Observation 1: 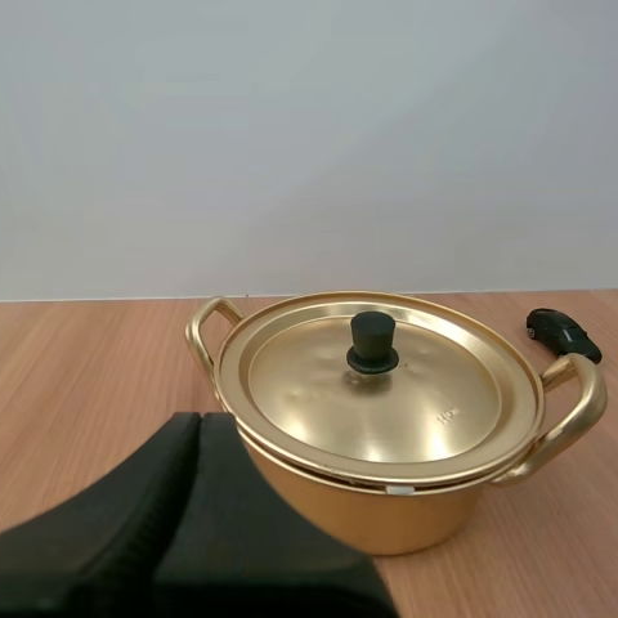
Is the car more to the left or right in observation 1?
Right.
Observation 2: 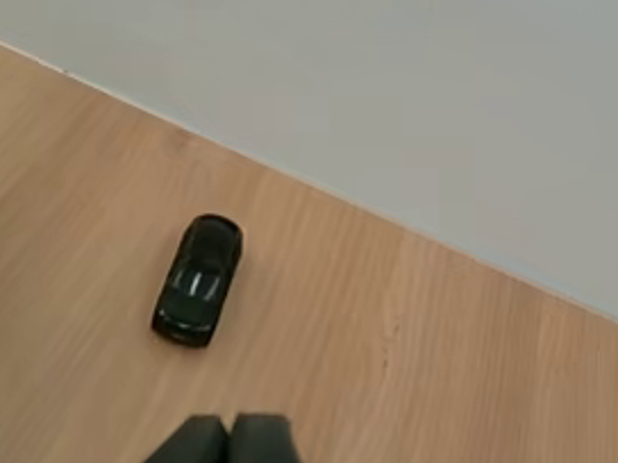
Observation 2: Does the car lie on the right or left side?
Left.
